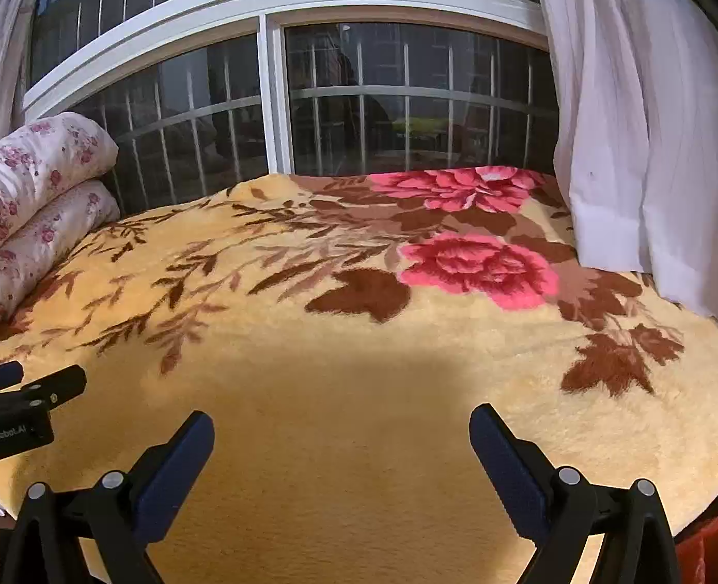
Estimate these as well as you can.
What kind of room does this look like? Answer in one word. Bedroom
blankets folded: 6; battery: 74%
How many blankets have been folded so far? 6 blankets
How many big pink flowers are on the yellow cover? Two flowers
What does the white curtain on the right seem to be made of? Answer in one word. Fabric
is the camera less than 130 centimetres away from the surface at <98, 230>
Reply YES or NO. YES
